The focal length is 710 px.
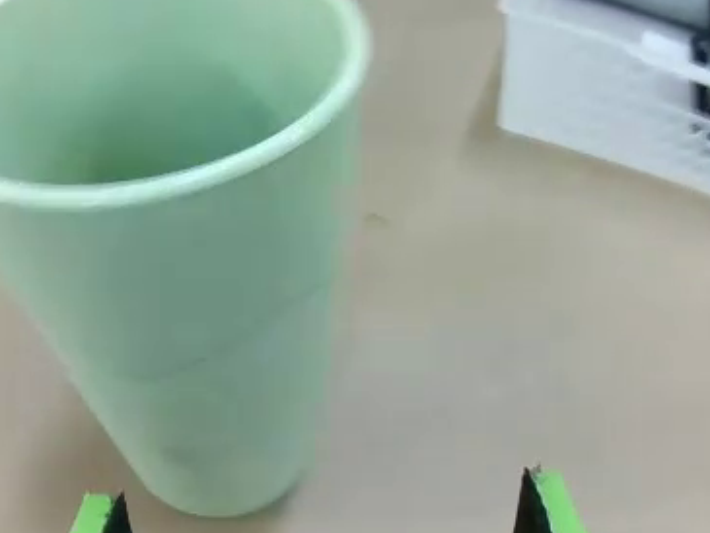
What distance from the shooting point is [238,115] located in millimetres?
178

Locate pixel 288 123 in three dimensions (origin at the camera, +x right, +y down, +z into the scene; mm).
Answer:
(-16, -35, 169)

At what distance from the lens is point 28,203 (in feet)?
0.31

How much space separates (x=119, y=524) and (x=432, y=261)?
203mm

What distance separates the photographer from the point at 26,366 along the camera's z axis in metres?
0.26

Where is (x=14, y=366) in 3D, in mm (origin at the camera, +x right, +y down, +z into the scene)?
(-135, 40, 257)

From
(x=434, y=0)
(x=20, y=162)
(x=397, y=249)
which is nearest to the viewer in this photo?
(x=20, y=162)

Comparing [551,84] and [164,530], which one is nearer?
[164,530]

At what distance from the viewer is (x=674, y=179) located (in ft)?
1.14

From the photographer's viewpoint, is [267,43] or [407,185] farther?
[407,185]

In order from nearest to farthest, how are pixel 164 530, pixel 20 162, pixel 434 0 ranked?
1. pixel 20 162
2. pixel 164 530
3. pixel 434 0

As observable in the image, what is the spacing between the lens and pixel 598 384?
26.7 cm

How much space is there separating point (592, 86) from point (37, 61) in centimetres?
26.0

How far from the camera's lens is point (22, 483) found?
0.738ft

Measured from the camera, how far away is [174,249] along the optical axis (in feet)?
0.35

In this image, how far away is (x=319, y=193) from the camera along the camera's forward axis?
12.1 cm

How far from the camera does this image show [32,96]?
0.15 m

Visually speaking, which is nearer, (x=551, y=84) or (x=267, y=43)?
(x=267, y=43)

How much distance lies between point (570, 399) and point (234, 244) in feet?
0.62

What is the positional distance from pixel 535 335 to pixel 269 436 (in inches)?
5.46

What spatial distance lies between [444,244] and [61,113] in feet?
0.62

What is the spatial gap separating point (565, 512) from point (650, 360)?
176mm

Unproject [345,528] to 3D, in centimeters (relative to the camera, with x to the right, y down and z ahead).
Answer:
(-0.2, 8.7, 22.4)
